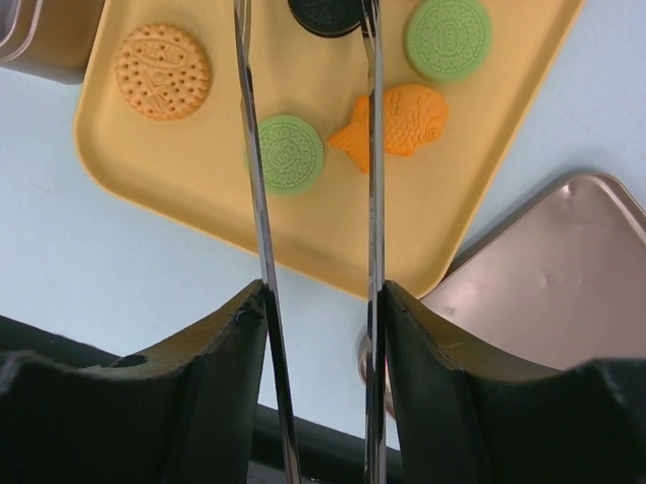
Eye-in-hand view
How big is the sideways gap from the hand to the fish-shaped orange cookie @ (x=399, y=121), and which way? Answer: That's 3.8 centimetres right.
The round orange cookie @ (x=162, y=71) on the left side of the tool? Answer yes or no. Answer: yes
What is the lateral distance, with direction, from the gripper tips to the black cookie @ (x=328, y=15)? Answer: About 0.2 centimetres right, I think.
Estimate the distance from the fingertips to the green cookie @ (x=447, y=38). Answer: Looks like 14.7 centimetres.
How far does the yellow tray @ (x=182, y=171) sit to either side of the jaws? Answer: Looks like 8.2 centimetres left.
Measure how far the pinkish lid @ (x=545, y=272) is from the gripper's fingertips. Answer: approx 15.6 centimetres
